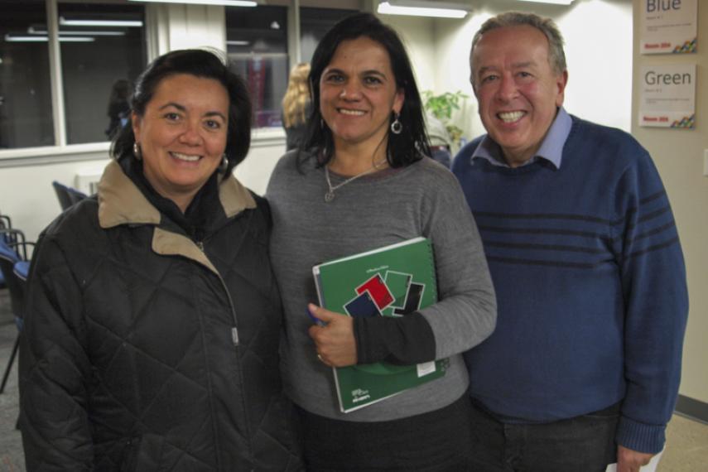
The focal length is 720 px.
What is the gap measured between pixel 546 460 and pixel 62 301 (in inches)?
45.5

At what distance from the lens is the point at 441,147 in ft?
15.0

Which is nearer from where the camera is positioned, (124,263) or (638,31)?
(124,263)

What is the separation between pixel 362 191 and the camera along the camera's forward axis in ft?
5.27

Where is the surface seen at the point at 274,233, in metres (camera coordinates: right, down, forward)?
(-0.19, -0.01, 1.67)

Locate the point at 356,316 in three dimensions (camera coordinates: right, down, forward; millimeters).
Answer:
(5, 170, 1508)

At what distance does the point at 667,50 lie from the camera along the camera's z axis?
355cm

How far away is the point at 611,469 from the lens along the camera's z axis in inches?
68.6

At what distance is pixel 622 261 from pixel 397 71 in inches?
26.7

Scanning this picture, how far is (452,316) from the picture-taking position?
152 cm

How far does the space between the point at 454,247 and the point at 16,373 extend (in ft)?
12.4

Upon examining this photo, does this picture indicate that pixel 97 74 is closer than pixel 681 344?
No

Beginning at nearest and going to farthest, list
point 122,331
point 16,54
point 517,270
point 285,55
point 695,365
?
1. point 122,331
2. point 517,270
3. point 695,365
4. point 16,54
5. point 285,55

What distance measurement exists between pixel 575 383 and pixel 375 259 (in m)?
0.59

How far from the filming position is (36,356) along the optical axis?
4.58 feet

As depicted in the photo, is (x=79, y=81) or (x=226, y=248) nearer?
(x=226, y=248)

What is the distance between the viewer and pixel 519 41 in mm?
1720

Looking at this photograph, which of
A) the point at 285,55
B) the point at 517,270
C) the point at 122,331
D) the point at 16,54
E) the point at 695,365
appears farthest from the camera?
the point at 285,55

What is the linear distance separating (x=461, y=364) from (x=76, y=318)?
86 centimetres

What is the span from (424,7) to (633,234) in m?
6.39

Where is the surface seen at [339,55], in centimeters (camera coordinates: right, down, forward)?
(-3, -42, 166)

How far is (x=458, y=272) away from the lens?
156cm

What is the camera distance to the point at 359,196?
5.25ft
